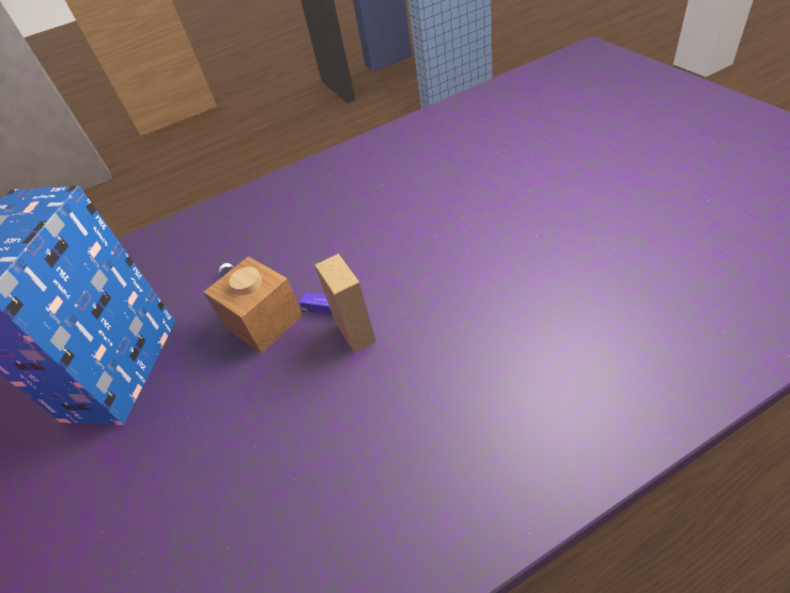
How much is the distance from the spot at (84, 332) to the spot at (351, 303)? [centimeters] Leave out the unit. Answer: 25.6
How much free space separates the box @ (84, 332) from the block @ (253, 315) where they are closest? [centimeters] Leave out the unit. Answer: 6.9
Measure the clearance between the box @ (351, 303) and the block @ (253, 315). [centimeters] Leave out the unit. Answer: 4.6
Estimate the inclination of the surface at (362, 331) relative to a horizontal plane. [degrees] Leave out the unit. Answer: 90
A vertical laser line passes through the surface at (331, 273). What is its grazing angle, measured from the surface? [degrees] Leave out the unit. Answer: 89
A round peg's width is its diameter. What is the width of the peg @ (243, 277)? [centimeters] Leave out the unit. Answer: 3.3
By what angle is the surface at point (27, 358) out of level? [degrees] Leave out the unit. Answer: 90
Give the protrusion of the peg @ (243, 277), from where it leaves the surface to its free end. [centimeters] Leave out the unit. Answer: 1.0
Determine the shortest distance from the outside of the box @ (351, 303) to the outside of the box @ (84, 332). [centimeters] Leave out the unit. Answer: 20.6
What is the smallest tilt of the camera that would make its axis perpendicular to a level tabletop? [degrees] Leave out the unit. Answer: 43
